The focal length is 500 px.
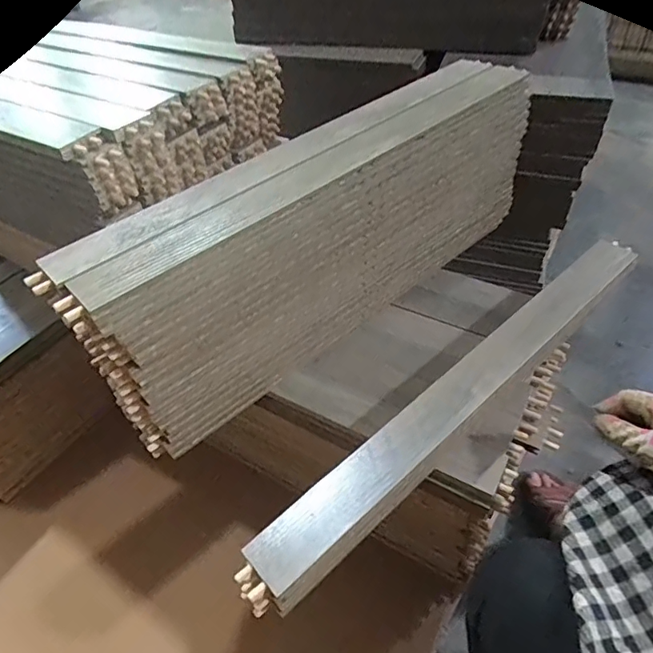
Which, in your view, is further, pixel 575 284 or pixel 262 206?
pixel 575 284

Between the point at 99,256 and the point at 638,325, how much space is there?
1150 millimetres

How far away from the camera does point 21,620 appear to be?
70.3 cm

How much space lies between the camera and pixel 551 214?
85.6 cm

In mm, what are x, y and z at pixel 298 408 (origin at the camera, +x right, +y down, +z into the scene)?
(-36, 107, 658)

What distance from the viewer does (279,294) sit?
577 mm

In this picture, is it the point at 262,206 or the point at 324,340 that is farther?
the point at 324,340

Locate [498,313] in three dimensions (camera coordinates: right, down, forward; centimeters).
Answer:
(26.3, -2.0, 77.0)

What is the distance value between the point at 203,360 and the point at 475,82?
52.9 centimetres

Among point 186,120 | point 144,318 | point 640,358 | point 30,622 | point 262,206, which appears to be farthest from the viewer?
point 640,358

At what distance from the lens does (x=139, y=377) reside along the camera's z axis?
50.2 centimetres

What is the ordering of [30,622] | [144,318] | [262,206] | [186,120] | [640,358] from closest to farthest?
[144,318]
[262,206]
[186,120]
[30,622]
[640,358]

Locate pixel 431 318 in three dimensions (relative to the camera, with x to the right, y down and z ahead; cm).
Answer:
(15.4, -1.1, 73.9)

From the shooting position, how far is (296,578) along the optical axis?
17.99 inches

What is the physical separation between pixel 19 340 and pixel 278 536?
550 millimetres

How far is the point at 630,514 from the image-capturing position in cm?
46.5

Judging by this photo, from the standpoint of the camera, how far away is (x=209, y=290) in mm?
497

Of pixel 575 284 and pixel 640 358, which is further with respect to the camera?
pixel 640 358

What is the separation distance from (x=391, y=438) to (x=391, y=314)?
0.244 meters

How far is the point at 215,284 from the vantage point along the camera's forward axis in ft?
1.636

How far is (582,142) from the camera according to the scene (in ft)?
2.583

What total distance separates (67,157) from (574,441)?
2.952 ft

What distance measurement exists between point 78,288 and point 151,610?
518mm
